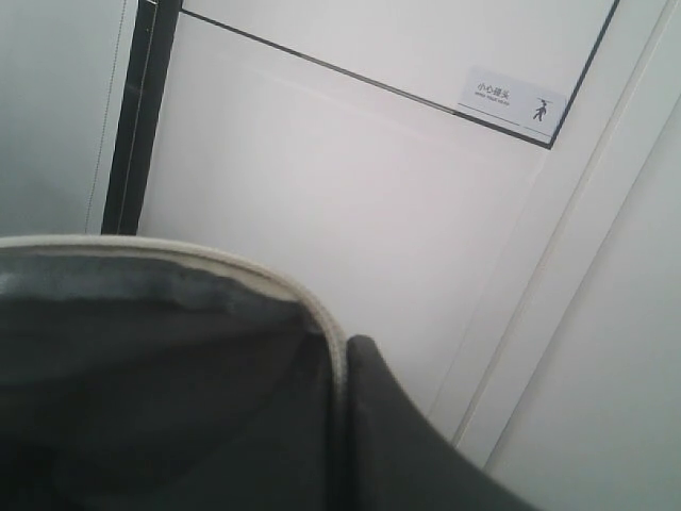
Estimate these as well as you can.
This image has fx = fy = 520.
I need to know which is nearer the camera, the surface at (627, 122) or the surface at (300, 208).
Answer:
The surface at (627, 122) and the surface at (300, 208) differ in depth, and the closer of them is the surface at (627, 122).
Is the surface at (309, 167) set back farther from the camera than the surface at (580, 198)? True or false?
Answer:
True
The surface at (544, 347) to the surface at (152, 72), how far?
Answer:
The surface at (152, 72) lies at a distance from the surface at (544, 347) of about 76.7 centimeters.
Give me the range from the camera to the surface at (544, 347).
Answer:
The surface at (544, 347) sits 79.5 centimeters from the camera.
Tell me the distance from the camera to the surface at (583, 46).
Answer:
Looking through the camera, the surface at (583, 46) is about 68.0 centimeters away.
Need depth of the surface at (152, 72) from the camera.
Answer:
Judging by eye, the surface at (152, 72) is 88.7 centimeters from the camera.
